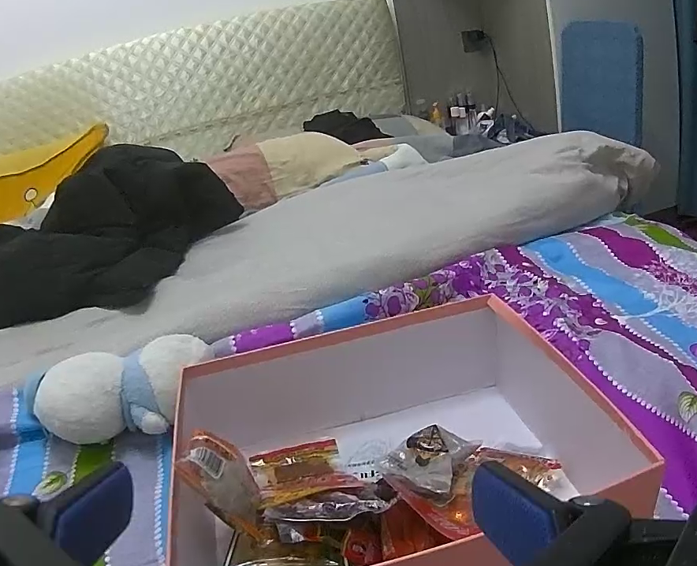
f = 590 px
Query: Camera-to-point at (181, 198) range (millimetres)?
Result: Around 1047 millimeters.
Query: how far apart the point at (384, 239) and the point at (281, 366)
Give it in millimetres.
Result: Around 386 millimeters.
Query: Give me the depth of the point at (191, 276). Give it in millimetres.
Result: Around 957 millimeters.
Query: 220 millimeters — is the point at (440, 532) closer than that to the camera? Reply YES or NO.
Result: NO.
Query: distance from camera to the point at (403, 27) (millimetres)?
Result: Around 2093 millimeters.
